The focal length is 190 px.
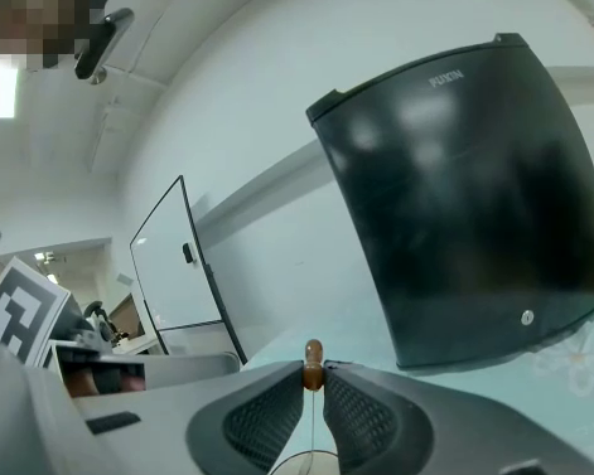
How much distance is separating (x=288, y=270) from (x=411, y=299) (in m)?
0.875

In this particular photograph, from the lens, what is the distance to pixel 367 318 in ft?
1.761

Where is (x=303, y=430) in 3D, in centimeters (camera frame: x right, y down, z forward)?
(0.4, 29.7, 20.7)

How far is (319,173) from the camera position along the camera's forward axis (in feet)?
3.106

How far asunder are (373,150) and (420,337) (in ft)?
0.903

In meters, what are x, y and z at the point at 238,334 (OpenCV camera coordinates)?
(-0.466, 0.742, 1.340)

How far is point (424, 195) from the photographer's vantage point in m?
0.212

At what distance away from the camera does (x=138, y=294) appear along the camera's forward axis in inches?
81.61

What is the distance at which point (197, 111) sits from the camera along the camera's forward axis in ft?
3.929

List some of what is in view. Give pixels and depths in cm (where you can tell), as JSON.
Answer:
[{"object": "thin spoon", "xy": [313, 354]}, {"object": "whiteboard", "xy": [180, 262], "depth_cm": 108.1}]

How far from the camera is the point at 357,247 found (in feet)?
2.860

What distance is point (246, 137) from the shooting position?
983 millimetres

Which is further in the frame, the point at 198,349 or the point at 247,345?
the point at 198,349

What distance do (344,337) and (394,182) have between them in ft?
1.401

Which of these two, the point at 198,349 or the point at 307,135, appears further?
the point at 198,349

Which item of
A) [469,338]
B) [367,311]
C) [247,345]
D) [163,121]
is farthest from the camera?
[163,121]

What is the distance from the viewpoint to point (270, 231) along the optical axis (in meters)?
1.112

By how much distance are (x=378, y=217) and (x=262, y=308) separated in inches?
43.93
